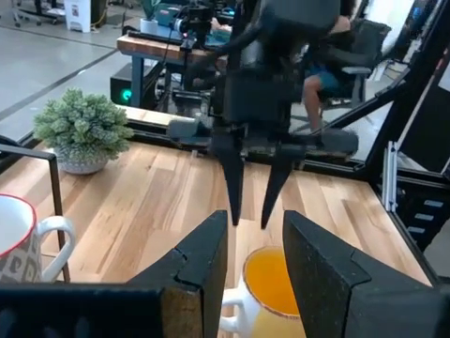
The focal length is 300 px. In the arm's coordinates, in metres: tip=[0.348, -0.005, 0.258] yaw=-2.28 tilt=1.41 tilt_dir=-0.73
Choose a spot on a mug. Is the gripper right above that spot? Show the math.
Mug: at (268, 318)
Going straight down, the gripper lands: below the image
Error right in the image ≈ 0.052 m
Error up in the image ≈ 0.090 m
Image right, in the arm's axes = (cos(yaw), sin(yaw)) = (cos(-2.28), sin(-2.28)) = (-0.651, -0.759)
Image up, in the arm's axes = (-sin(yaw), cos(yaw)) = (0.759, -0.651)
Move = error right × image right + error up × image up = 0.052 × (-0.651, -0.759) + 0.090 × (0.759, -0.651) = (0.034, -0.098) m
New position = tip + move = (0.348, -0.005) + (0.034, -0.098) = (0.382, -0.103) m
Distance to move = √(0.034² + (-0.098)²) = 0.104 m
Lined up (within 0.02 m)? 0.104 ≥ 0.02, so no
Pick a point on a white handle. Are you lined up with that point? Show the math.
White handle: at (55, 223)
Going straight down, the gripper lands: below the image
Error right in the image ≈ -0.146 m
Error up in the image ≈ 0.117 m
Image right, in the arm's axes = (cos(yaw), sin(yaw)) = (cos(-2.28), sin(-2.28)) = (-0.651, -0.759)
Image up, in the arm's axes = (-sin(yaw), cos(yaw)) = (0.759, -0.651)
Move = error right × image right + error up × image up = -0.146 × (-0.651, -0.759) + 0.117 × (0.759, -0.651) = (0.184, 0.035) m
New position = tip + move = (0.348, -0.005) + (0.184, 0.035) = (0.532, 0.030) m
Distance to move = √(0.184² + 0.035²) = 0.187 m
Lined up (within 0.02 m)? 0.187 ≥ 0.02, so no
